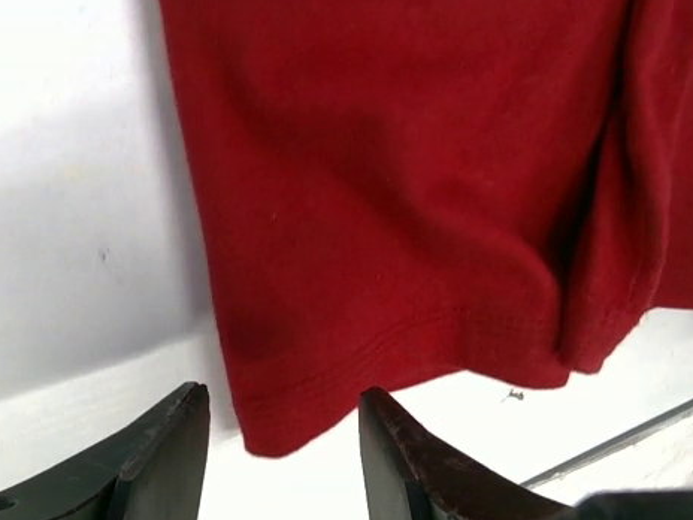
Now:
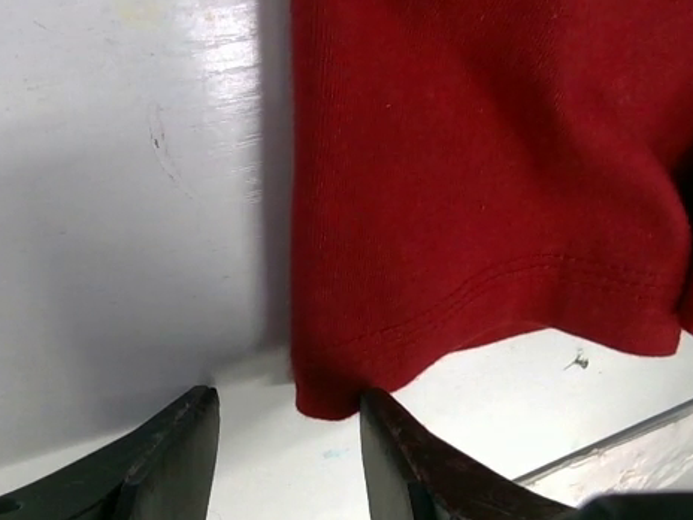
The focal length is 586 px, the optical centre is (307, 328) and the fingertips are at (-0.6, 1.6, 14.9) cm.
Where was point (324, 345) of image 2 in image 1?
[257, 395]
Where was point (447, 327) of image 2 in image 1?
[364, 375]
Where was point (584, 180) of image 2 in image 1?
[460, 253]
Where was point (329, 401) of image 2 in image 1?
[267, 442]
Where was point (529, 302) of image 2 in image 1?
[439, 349]
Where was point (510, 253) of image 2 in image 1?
[411, 312]
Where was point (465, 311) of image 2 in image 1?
[379, 360]
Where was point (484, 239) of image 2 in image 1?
[385, 304]
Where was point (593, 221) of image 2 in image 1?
[476, 284]
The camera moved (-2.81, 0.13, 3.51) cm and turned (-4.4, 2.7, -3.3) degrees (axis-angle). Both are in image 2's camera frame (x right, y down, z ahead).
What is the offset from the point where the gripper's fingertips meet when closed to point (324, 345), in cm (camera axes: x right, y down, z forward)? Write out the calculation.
Match in image 1: (257, 395)
Lens distortion: small
Without the rotation = (257, 395) rotated by (4.4, -2.7, 3.3) degrees = (227, 346)
Shift in x = 227 - 324 = -97 px
Pixels from centre = 227 - 307 = -80 px
Depth = (focal length * move right - pixels from centre * move ahead) / shift = (586 * (-2.81) - (-80) * 3.51) / (-97) = (-1646.66 - (-280.8)) / (-97) = -1365.86 / (-97) = 14.1 cm
Right of the camera = (x - centre x) * depth / focal length = (324 - 307) * 14.1 / 586 = 0.4 cm
Down from the camera = (y - centre y) * depth / focal length = (345 - 328) * 14.1 / 586 = 0.4 cm
Offset = (right, down, depth) - fingertips = (0.4, 0.4, 14.1) - (-0.6, 1.6, 14.9) = (1.0, -1.2, -0.8) cm
Between the fingers? maybe
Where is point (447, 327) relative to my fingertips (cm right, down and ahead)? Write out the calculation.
Match in image 1: (364, 375)
Lens distortion: small
Without the rotation = (364, 375) rotated by (4.4, -2.7, 3.3) degrees = (335, 332)
Shift in x = 335 - 447 = -112 px
Pixels from centre = 335 - 307 = 28 px
Depth = (focal length * move right - pixels from centre * move ahead) / shift = (586 * (-2.81) - 28 * 3.51) / (-112) = (-1646.66 - 98.28) / (-112) = -1744.94 / (-112) = 15.6 cm
Right of the camera = (x - centre x) * depth / focal length = (447 - 307) * 15.6 / 586 = 3.7 cm
Down from the camera = (y - centre y) * depth / focal length = (327 - 328) * 15.6 / 586 = 0.0 cm
Offset = (right, down, depth) - fingertips = (3.7, 0.0, 15.6) - (-0.6, 1.6, 14.9) = (4.3, -1.6, 0.7) cm
Between the fingers? no
